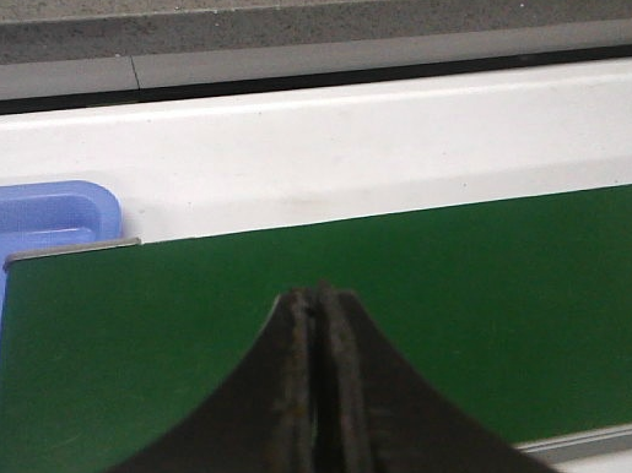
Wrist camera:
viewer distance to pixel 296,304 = 0.108 meters
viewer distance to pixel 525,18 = 0.498 meters
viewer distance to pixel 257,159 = 0.482 meters
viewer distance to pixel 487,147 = 0.493 meters
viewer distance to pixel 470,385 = 0.326 meters
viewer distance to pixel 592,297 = 0.349 meters
